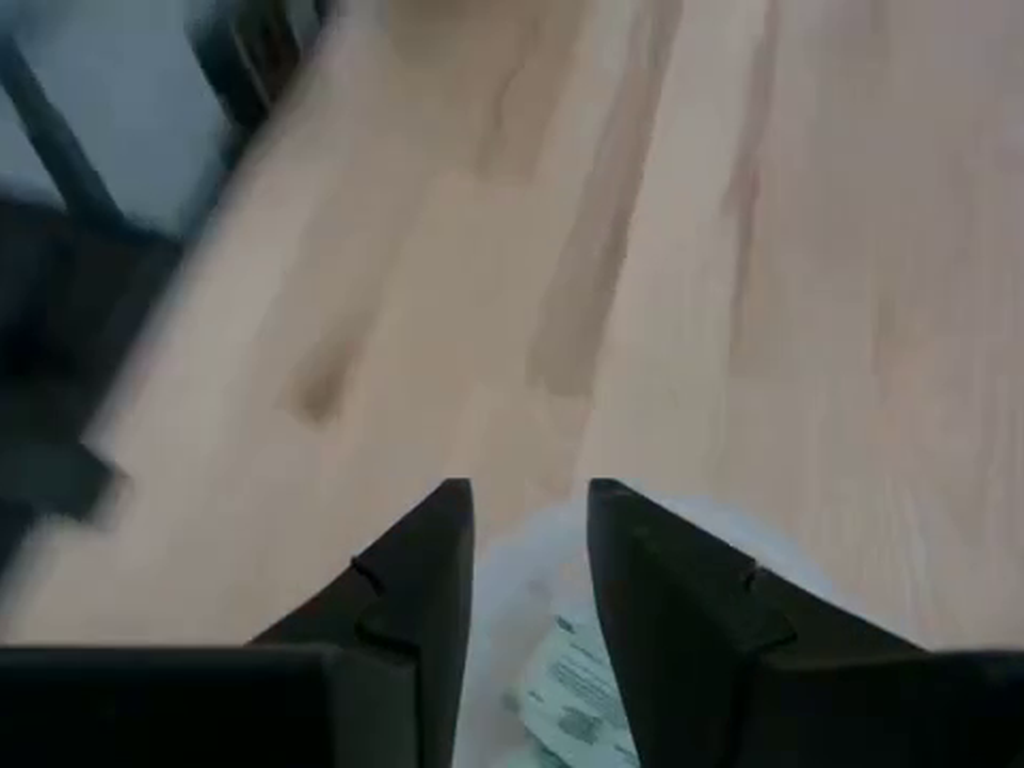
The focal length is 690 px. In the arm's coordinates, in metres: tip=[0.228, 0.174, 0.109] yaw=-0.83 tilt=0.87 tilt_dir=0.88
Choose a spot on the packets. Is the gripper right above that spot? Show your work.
Packets: pixel (574, 694)
Spot straight below the gripper: (556, 631)
Offset right in the image ≈ 0.004 m
Offset up in the image ≈ -0.018 m
Image right, in the arm's axes = (cos(yaw), sin(yaw)) = (cos(-0.83), sin(-0.83)) = (0.675, -0.738)
Image up, in the arm's axes = (-sin(yaw), cos(yaw)) = (0.738, 0.675)
Move = offset right × image right + offset up × image up = 0.004 × (0.675, -0.738) + (-0.018) × (0.738, 0.675) = (-0.011, -0.015) m
New position = tip + move = (0.228, 0.174) + (-0.011, -0.015) = (0.217, 0.159) m
Length of the move = √((-0.011)² + (-0.015)²) = 0.019 m
Lined up (within 0.02 m)? 0.019 < 0.02, so yes
